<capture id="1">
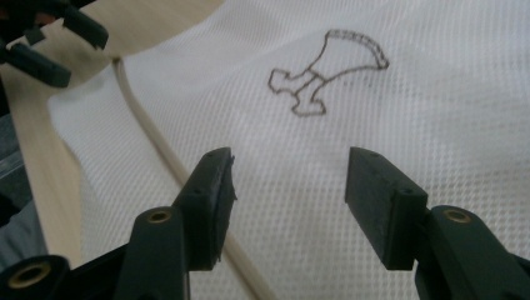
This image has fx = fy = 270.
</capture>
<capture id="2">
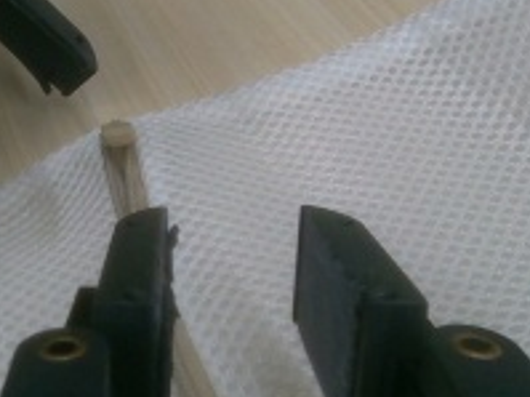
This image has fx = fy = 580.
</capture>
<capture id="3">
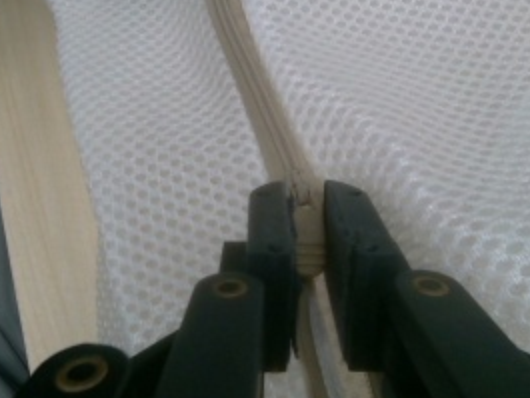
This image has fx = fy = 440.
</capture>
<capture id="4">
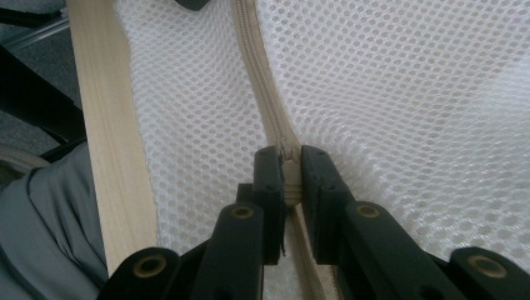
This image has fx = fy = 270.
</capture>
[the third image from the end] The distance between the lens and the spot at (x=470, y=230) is 17.4cm.
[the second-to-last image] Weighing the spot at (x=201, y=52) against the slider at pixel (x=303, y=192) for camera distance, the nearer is the slider at pixel (x=303, y=192).
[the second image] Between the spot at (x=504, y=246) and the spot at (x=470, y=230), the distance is 1.0cm.
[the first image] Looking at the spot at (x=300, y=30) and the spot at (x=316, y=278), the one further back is the spot at (x=300, y=30).
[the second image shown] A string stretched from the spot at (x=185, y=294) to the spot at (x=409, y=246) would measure 6.5cm.
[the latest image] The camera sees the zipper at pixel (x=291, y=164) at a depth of 9.6cm.
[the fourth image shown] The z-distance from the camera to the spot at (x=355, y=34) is 14.1cm.
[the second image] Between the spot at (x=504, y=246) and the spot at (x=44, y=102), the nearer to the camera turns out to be the spot at (x=504, y=246).
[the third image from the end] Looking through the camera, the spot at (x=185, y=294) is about 16.7cm away.
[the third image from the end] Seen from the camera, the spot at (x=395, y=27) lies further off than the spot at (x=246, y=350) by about 5.5cm.
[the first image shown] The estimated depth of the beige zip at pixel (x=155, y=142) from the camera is 21.1cm.
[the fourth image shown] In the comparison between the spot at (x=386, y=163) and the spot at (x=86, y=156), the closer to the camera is the spot at (x=386, y=163).
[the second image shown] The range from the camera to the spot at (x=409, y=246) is 17.2cm.
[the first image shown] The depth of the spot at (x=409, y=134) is 16.8cm.
